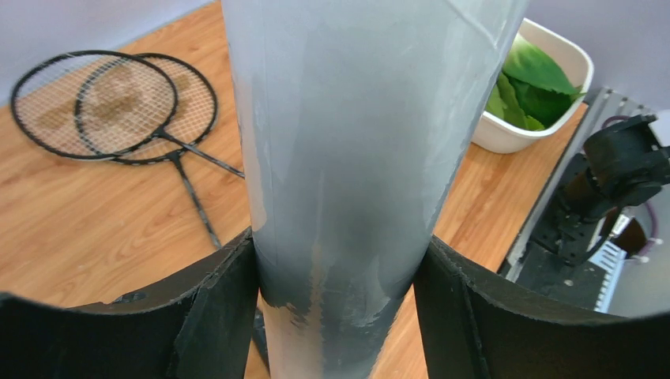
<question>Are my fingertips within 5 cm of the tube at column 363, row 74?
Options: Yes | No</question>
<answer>No</answer>
